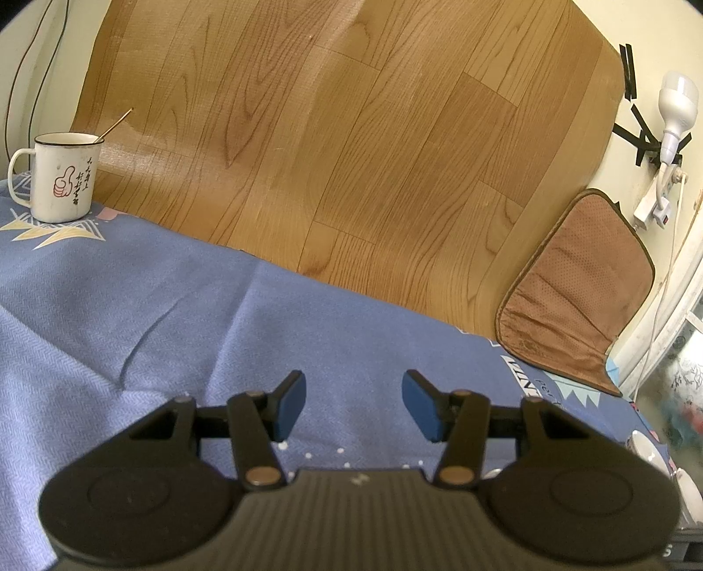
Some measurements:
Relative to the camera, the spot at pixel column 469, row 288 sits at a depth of 47.6 centimetres.
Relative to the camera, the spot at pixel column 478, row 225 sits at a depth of 43.3 centimetres.
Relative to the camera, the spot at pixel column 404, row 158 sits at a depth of 37.9 centimetres.
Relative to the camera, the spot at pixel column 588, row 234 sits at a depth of 42.9 centimetres.
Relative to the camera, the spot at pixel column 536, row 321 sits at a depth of 49.4 centimetres.
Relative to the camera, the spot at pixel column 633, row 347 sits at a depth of 58.2 centimetres.
